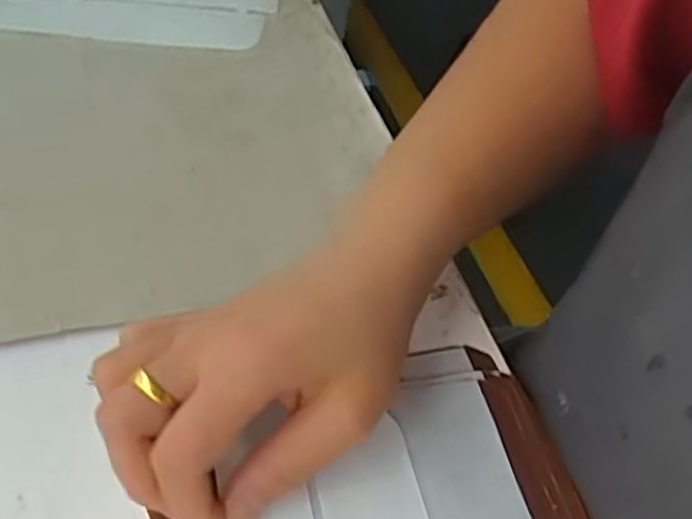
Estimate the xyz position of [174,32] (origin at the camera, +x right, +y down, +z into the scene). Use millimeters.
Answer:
(-99, -127, 446)

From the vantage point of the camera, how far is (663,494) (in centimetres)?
19.7

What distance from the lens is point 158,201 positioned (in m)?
0.366

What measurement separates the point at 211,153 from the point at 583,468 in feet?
0.793

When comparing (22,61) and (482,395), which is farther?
(22,61)

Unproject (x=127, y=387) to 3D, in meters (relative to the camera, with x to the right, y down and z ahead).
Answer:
(-0.069, 0.040, 0.229)

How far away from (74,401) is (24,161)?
0.470 ft

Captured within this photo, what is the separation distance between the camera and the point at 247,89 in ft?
1.390

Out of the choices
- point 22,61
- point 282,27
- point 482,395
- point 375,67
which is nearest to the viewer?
point 482,395

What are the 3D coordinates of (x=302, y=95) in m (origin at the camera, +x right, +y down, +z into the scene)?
(-0.025, -0.086, 0.423)

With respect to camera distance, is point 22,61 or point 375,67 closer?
point 22,61

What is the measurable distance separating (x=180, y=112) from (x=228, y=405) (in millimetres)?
225

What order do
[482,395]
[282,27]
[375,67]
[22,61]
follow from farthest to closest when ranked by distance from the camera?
[375,67] > [282,27] > [22,61] > [482,395]

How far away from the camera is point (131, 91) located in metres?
0.406

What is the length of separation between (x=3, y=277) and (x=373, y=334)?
0.161 metres

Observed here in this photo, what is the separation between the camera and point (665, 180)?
0.223m

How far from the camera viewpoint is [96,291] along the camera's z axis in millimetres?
311

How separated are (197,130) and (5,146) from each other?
0.095 meters

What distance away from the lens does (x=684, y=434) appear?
19.0 cm

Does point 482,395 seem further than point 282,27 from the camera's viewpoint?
No

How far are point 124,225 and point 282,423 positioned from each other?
0.153 meters

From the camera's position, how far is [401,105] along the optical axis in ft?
5.830

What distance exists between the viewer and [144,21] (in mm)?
445
